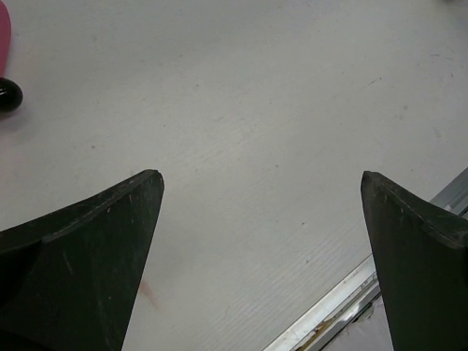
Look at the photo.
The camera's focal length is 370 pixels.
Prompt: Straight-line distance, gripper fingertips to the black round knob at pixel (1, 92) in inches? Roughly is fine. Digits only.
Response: 11

